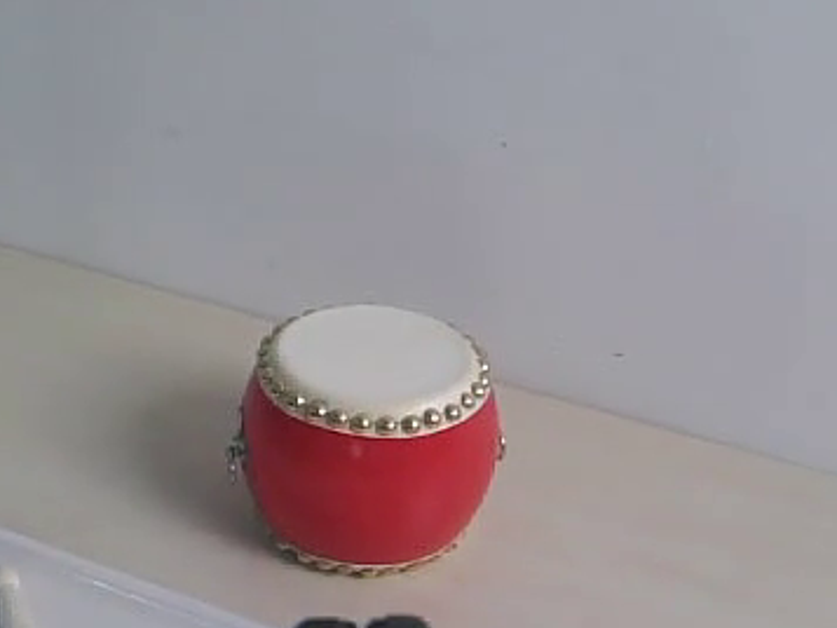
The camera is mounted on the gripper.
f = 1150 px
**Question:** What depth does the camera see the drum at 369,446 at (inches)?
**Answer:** That's 21.1 inches.

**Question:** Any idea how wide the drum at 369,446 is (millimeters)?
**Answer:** Looks like 128 millimeters.

